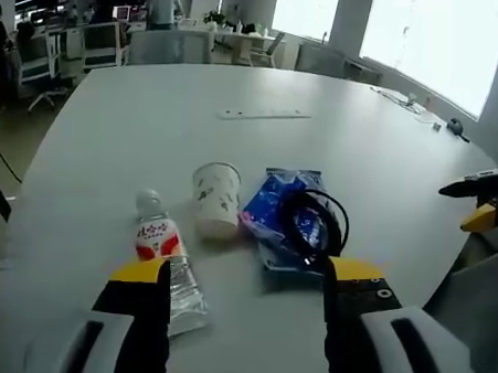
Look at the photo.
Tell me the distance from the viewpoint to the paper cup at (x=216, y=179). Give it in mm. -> ~278 mm
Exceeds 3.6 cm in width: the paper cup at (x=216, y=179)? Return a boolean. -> true
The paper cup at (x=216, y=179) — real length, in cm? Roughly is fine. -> ~9 cm
